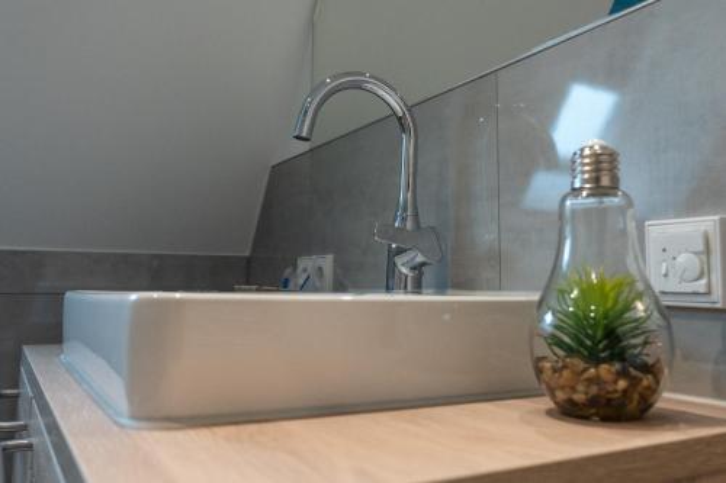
To pick up the small object on sink ledge at (598,303), how wide is it across in inches?
3.6 inches

How much distance separates the camera from the small object on sink ledge at (598,303) in inches?
27.0 inches

What's the distance to the succulent plant at (600,319) from the camera position in inches?
26.8 inches

What would you say the width of the succulent plant at (600,319) is in inches?
3.1 inches

If you measured the small object on sink ledge at (598,303) with a tape, what would you get along its longest side in inches?
8.1 inches

How long would a straight line from the small object on sink ledge at (598,303) to the chrome faucet at (407,221) be in inches?
13.8 inches

Estimate depth: the faucet lever handle at (413,242). Measure in inches.
39.4 inches

